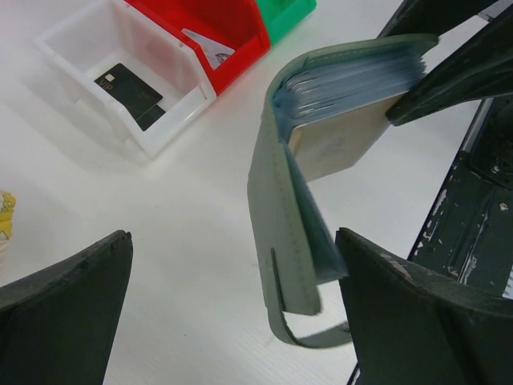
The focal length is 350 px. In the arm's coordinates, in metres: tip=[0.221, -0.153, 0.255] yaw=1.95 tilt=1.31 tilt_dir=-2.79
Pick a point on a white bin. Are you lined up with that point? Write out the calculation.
White bin: pixel (107, 35)
Where the gripper would land if it went straight down: (217, 304)
Gap right in the image ≈ -0.153 m
Gap up in the image ≈ 0.340 m
Image right, in the arm's axes = (cos(yaw), sin(yaw)) = (cos(1.95), sin(1.95)) = (-0.370, 0.929)
Image up, in the arm's axes = (-sin(yaw), cos(yaw)) = (-0.929, -0.370)
Move = gap right × image right + gap up × image up = -0.153 × (-0.370, 0.929) + 0.340 × (-0.929, -0.370) = (-0.259, -0.268) m
Target = tip + move = (0.221, -0.153) + (-0.259, -0.268) = (-0.038, -0.421) m
Distance to move = √((-0.259)² + (-0.268)²) = 0.373 m
Lined up (within 0.02 m)? 0.373 ≥ 0.02, so no
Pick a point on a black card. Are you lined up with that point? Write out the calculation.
Black card: pixel (119, 82)
Where the gripper would land if it went straight down: (217, 304)
Gap right in the image ≈ -0.136 m
Gap up in the image ≈ 0.286 m
Image right, in the arm's axes = (cos(yaw), sin(yaw)) = (cos(1.95), sin(1.95)) = (-0.370, 0.929)
Image up, in the arm's axes = (-sin(yaw), cos(yaw)) = (-0.929, -0.370)
Move = gap right × image right + gap up × image up = -0.136 × (-0.370, 0.929) + 0.286 × (-0.929, -0.370) = (-0.215, -0.232) m
Target = tip + move = (0.221, -0.153) + (-0.215, -0.232) = (0.006, -0.385) m
Distance to move = √((-0.215)² + (-0.232)²) = 0.316 m
Lined up (within 0.02 m)? 0.316 ≥ 0.02, so no
